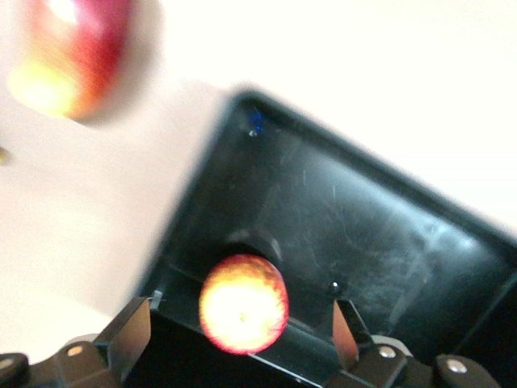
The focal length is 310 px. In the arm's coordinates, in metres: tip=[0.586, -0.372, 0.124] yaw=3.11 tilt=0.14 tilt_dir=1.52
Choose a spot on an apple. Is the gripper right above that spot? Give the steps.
Apple: pixel (243, 299)
Spot straight below the gripper: (250, 234)
Offset right in the picture ≈ -0.003 m
Offset up in the picture ≈ -0.026 m
Picture right, in the arm's axes = (cos(yaw), sin(yaw)) = (cos(3.11), sin(3.11)) = (-1.000, 0.032)
Picture up, in the arm's axes = (-sin(yaw), cos(yaw)) = (-0.032, -1.000)
Move = offset right × picture right + offset up × picture up = -0.003 × (-1.000, 0.032) + (-0.026) × (-0.032, -1.000) = (0.004, 0.026) m
Target = tip + move = (0.586, -0.372) + (0.004, 0.026) = (0.590, -0.346) m
Length of the move = √(0.004² + 0.026²) = 0.026 m
Lined up (within 0.02 m)? 0.026 ≥ 0.02, so no
